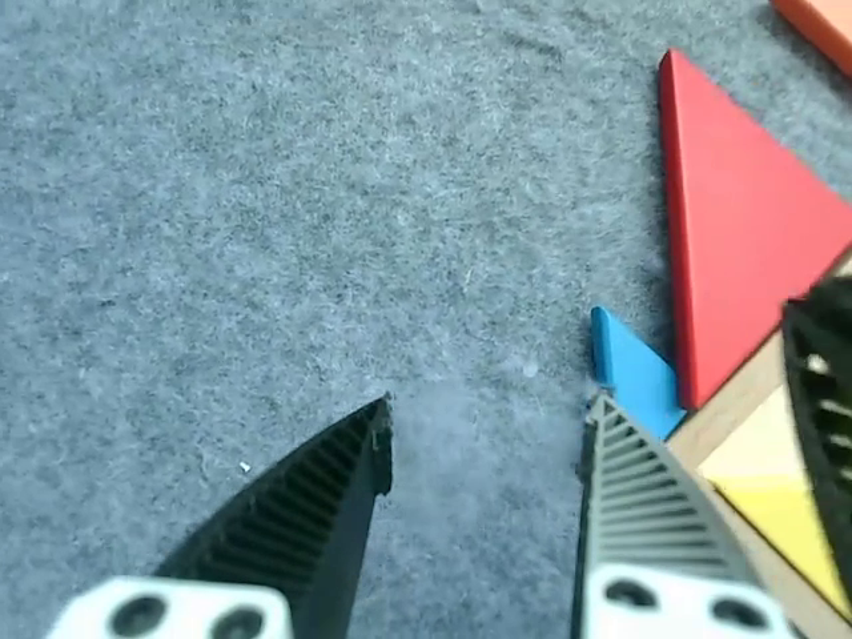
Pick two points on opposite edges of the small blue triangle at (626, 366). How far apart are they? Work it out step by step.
Real span ≈ 3.1 cm
Edges: (590, 330), (679, 420)
Span in the image = sqrt((679 - 590)^2 + (420 - 330)^2) = 127 px
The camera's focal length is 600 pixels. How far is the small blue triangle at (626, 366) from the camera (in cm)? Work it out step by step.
Depth = focal length * real span / span in the image = 600 * 3.1 / 127 = 14.6 cm
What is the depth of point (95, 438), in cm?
17.0
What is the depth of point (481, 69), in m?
0.171
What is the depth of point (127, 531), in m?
0.167
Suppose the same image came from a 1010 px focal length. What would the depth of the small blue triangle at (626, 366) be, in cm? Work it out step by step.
Depth = focal length * real span / span in the image = 1010 * 3.1 / 127 = 24.7 cm
